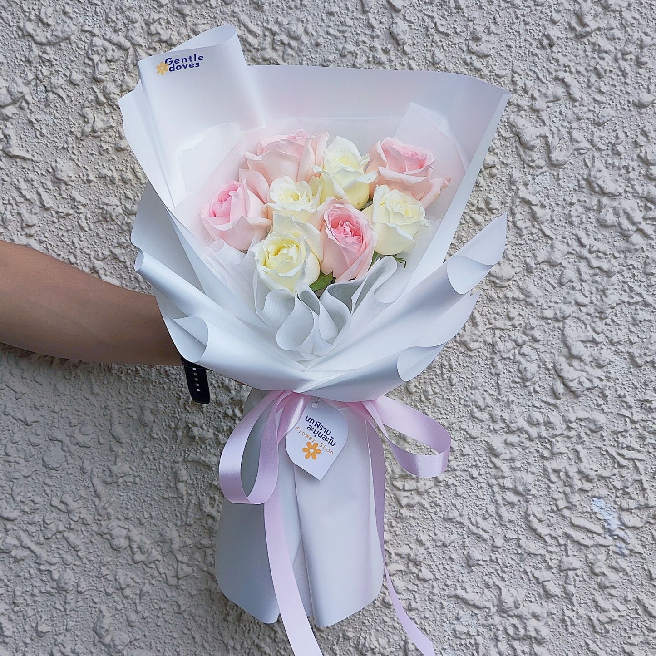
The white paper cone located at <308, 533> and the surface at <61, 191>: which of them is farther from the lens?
the surface at <61, 191>
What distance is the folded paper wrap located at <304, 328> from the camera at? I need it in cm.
approximately 74.8 cm
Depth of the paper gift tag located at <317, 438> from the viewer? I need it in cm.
approximately 80.3 cm
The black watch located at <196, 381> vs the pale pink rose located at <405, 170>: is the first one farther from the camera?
yes
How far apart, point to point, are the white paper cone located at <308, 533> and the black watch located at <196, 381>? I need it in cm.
approximately 18.5 cm
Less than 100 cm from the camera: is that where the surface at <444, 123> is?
yes
